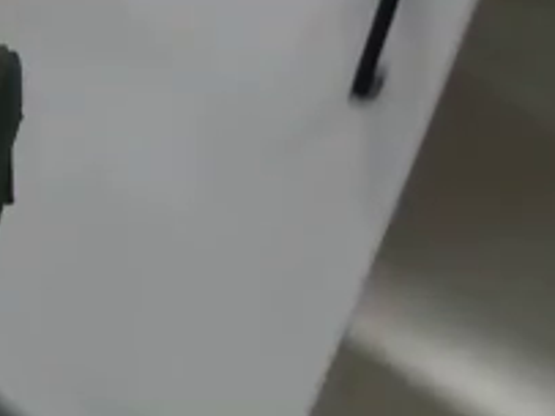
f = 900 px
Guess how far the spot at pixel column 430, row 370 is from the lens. approximately 25.3 inches
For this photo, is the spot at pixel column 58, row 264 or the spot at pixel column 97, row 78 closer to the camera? the spot at pixel column 97, row 78
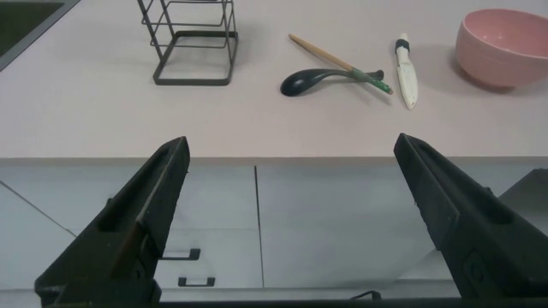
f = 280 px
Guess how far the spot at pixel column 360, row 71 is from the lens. approximately 16.1 inches
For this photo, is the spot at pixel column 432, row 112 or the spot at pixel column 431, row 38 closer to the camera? the spot at pixel column 432, row 112
